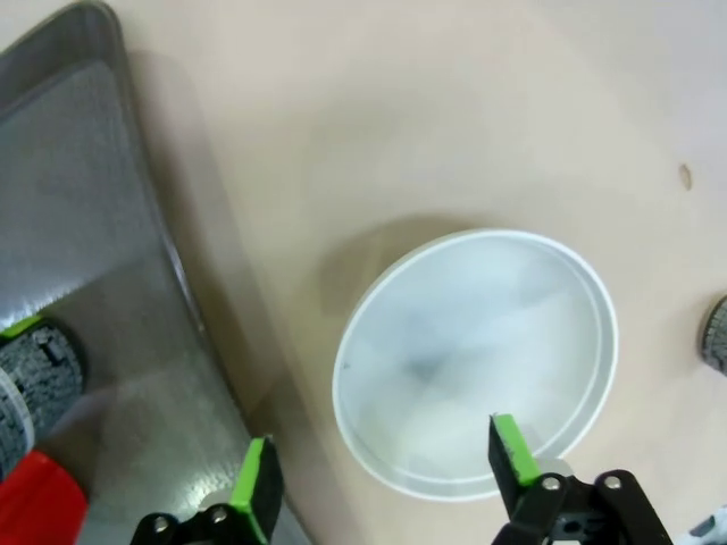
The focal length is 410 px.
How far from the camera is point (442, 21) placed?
151 mm

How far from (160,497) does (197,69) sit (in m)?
0.23

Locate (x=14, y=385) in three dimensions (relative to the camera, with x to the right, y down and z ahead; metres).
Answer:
(-0.139, 0.043, 0.118)

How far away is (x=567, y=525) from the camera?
0.258ft

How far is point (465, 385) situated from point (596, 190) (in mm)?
116

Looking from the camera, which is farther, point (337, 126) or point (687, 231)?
point (687, 231)

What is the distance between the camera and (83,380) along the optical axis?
0.18 m

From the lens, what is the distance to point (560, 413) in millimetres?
166

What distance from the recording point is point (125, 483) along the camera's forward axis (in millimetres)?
195

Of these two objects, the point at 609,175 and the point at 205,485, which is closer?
the point at 609,175

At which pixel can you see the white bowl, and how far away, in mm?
(477, 363), 191 mm

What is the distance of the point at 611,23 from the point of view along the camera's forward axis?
152 mm

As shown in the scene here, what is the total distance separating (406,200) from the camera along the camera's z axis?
170 mm

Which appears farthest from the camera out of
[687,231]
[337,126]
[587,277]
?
[687,231]

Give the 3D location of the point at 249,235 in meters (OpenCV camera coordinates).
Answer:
(-0.048, -0.018, 0.170)

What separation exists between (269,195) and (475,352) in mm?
118

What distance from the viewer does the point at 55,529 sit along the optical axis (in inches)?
6.02

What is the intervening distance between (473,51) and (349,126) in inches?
2.53
